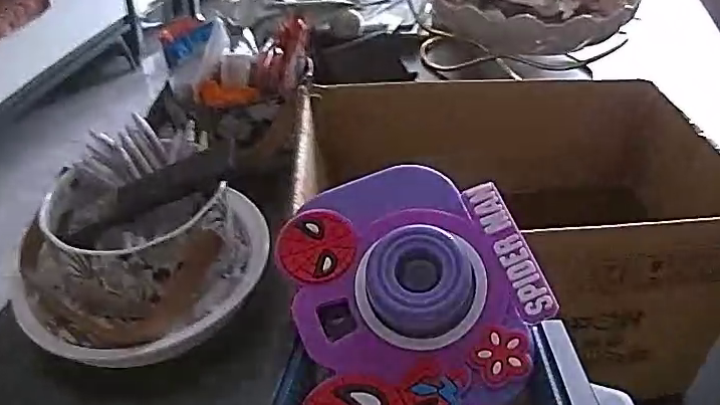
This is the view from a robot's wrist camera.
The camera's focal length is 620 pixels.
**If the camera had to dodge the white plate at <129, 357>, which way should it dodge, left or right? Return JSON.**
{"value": "right"}

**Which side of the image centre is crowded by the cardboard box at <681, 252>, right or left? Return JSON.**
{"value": "right"}

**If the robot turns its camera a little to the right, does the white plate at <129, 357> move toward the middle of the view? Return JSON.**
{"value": "no"}

